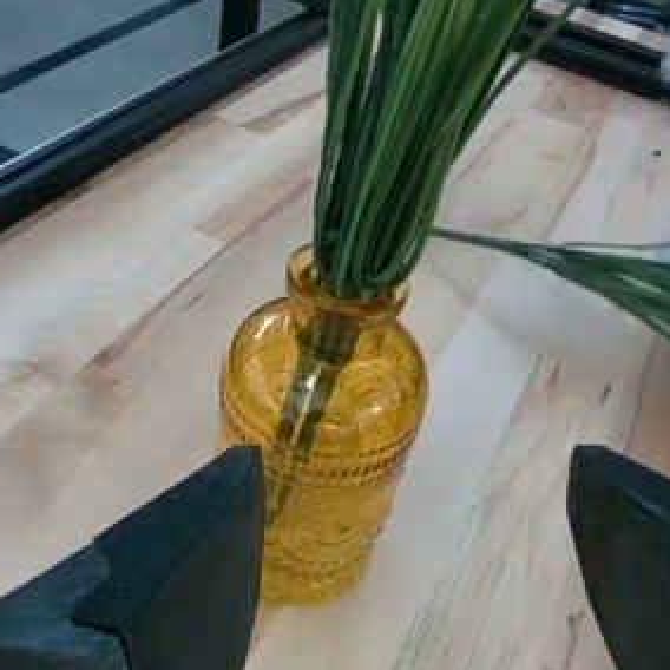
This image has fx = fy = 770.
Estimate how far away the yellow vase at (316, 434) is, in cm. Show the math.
Actual size ≈ 5.8 cm
Endpoints: (221, 401), (401, 465)
Apparent size = √((401 - 221)² + (465 - 401)²) = 191 px
Depth = focal length × actual size / apparent size = 770 × 5.8 / 191 = 23.4 cm
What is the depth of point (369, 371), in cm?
22.0
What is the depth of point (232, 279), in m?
0.400
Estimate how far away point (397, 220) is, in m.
0.177
